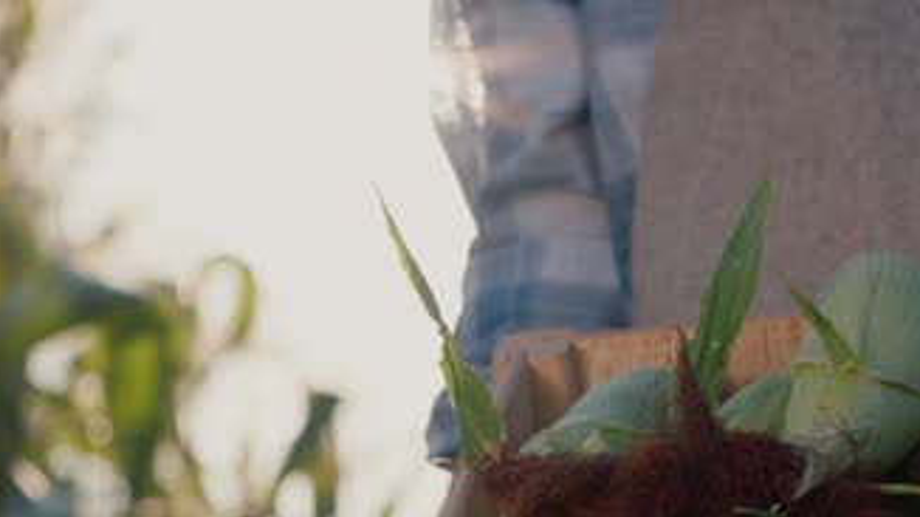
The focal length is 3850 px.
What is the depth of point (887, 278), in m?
1.349
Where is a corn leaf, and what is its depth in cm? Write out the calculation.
Pixel: (452, 365)
Edge pixels: (385, 201), (492, 453)
Size in the image = sqrt((492 - 385)**2 + (453 - 201)**2) = 274 px
Physical size ~ 9.9 cm
Depth = focal length * physical size / size in the image = 3850 * 9.9 / 274 = 139.1 cm
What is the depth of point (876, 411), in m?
1.310
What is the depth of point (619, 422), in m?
1.350
